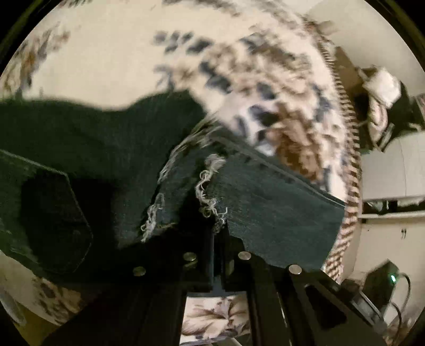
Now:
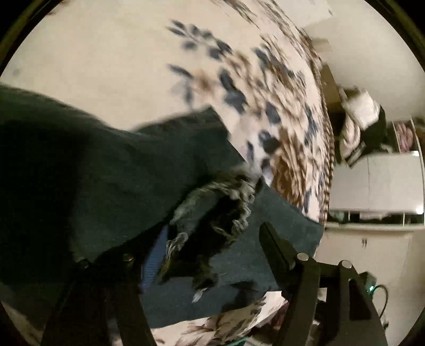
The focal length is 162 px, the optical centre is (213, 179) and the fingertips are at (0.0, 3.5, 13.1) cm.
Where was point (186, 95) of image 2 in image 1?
[168, 85]
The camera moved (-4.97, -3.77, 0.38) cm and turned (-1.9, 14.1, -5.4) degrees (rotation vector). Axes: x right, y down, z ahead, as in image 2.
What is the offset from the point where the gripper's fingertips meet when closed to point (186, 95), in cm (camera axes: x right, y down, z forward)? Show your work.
In image 1: (168, 85)
Lens distortion: too large to triangulate
Depth by eye ≈ 12.7 cm
Right of the camera ≈ -2.4 cm
Down from the camera ≈ -7.3 cm
Offset = (right, down, depth) - fingertips = (-2.4, -7.3, 12.7) - (0.0, 3.5, 13.1) = (-2.4, -10.8, -0.4) cm
Between the fingers? no
